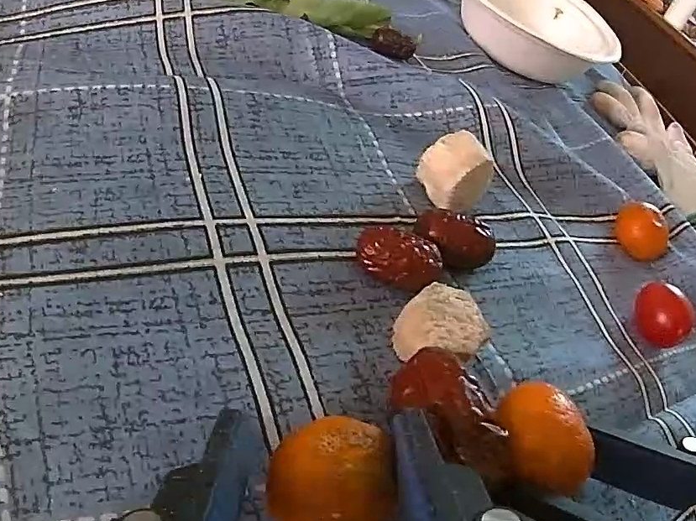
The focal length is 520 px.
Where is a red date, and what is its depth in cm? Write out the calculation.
Location: (405, 260)
Edges: (357, 243), (440, 273)
Span in pixels = sqrt((440 - 357)**2 + (273 - 243)**2) = 88 px
Physical span ~ 2.9 cm
Distance from the camera = focal length * physical span / span in pixels = 520 * 2.9 / 88 = 17.1 cm
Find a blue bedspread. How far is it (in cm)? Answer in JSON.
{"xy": [74, 207], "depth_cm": 15.3}
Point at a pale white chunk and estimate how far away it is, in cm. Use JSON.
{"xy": [442, 317], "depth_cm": 15.3}
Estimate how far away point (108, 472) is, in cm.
11.1
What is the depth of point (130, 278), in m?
0.146
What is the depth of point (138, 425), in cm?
12.0
